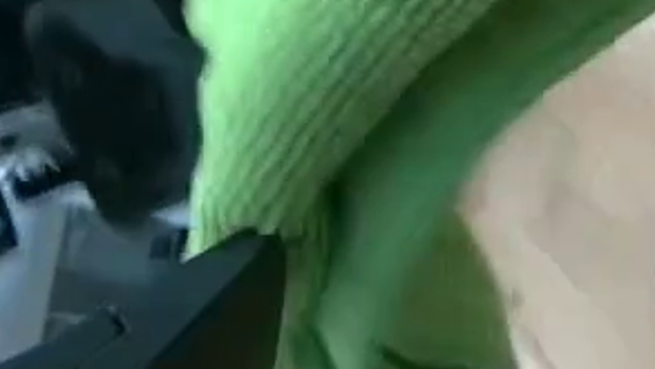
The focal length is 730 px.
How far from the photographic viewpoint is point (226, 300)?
0.083 metres

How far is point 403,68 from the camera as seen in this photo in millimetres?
103

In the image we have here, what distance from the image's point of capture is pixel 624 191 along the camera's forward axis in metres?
0.382

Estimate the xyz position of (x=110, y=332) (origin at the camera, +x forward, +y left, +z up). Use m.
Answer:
(0.074, 0.021, -0.014)

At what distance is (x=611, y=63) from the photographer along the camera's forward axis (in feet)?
1.368

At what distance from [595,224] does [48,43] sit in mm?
317

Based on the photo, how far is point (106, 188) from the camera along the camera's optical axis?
0.193m

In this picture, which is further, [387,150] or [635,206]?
[635,206]

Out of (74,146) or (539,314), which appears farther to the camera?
(539,314)

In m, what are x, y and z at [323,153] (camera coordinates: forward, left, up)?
(0.108, 0.000, 0.005)

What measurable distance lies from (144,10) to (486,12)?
106 millimetres

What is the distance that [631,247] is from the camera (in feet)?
1.204

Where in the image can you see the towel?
(423, 52)

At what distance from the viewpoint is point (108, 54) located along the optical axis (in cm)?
17.9

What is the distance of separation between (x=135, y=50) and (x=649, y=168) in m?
0.284

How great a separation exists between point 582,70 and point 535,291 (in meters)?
0.144

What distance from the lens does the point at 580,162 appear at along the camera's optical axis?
43.1 cm

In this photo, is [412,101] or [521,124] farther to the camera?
[521,124]
